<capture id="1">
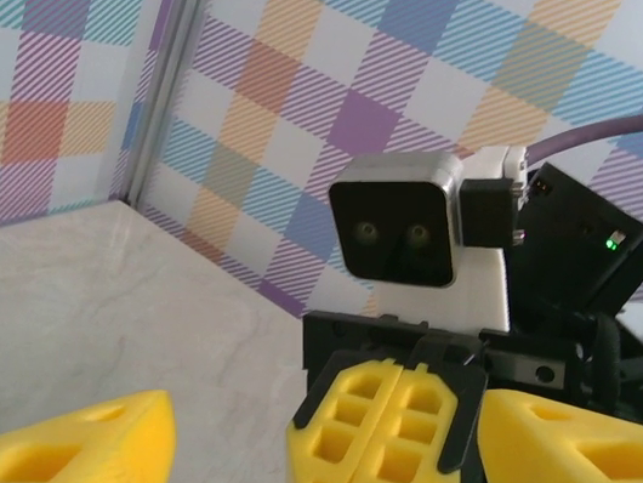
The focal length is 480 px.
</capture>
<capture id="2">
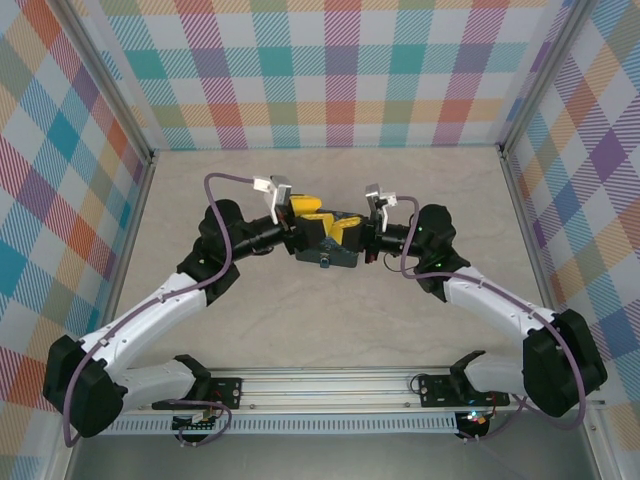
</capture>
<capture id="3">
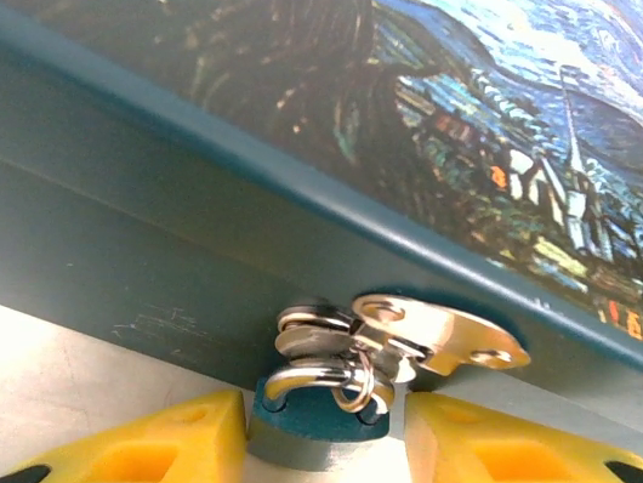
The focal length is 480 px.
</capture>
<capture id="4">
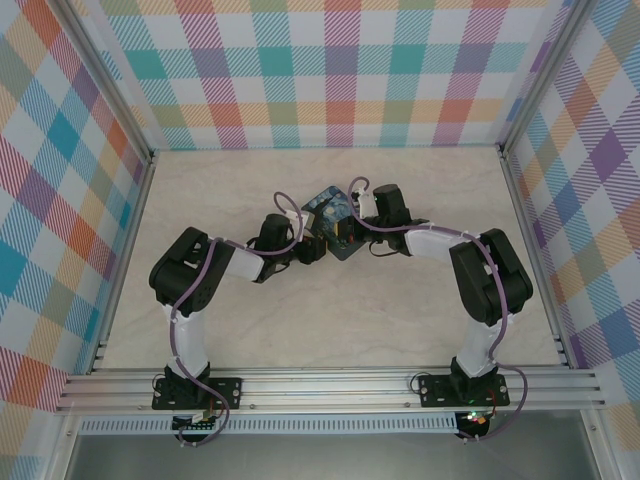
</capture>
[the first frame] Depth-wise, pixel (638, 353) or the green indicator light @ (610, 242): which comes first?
green indicator light @ (610, 242)
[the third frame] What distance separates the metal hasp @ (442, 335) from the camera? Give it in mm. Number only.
55
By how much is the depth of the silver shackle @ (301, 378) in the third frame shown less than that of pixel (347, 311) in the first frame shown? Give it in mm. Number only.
717
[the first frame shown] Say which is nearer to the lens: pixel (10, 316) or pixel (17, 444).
pixel (17, 444)
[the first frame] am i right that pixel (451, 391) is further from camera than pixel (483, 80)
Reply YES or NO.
NO
